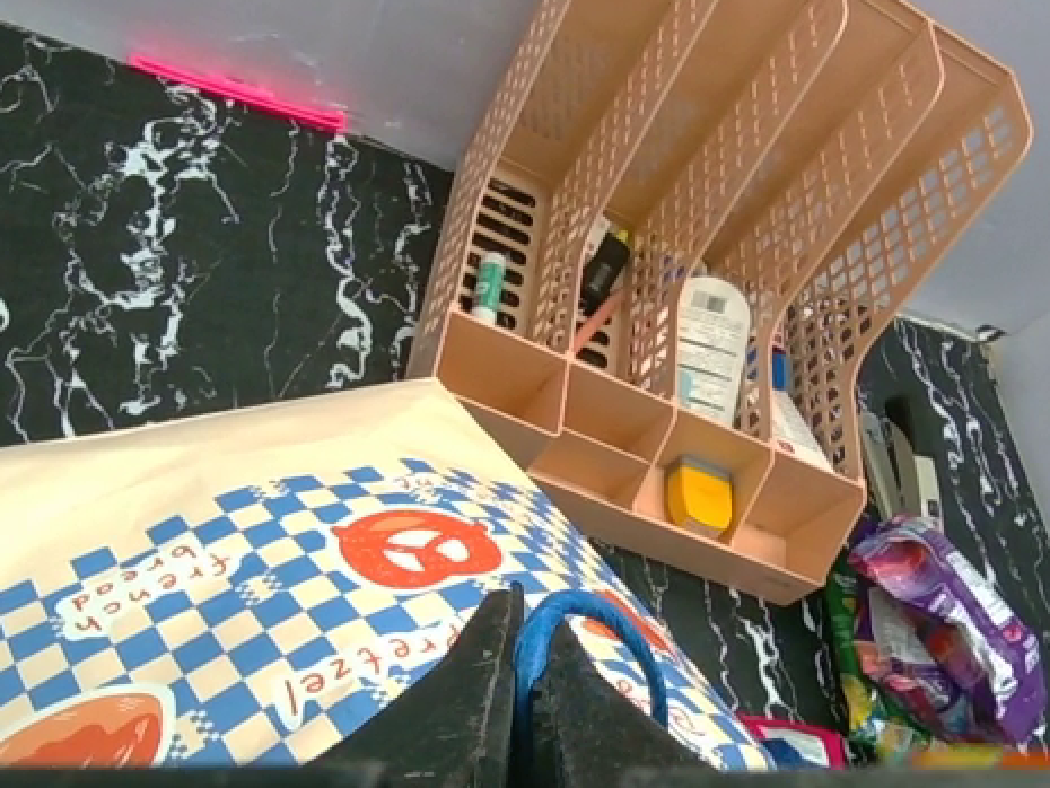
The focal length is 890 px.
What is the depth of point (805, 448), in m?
0.661
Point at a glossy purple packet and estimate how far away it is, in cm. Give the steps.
Position in the image: (974, 678)
Opposite edges: (851, 550), (1032, 730)
Span in pixels = √((1032 − 851)² + (730 − 550)²) = 255 px
Actual span ≈ 16.9 cm
Depth = focal length × actual span ÷ span in pixels = 890 × 16.9 ÷ 255 = 59.0 cm
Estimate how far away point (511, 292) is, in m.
0.676
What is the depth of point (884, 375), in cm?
87.3
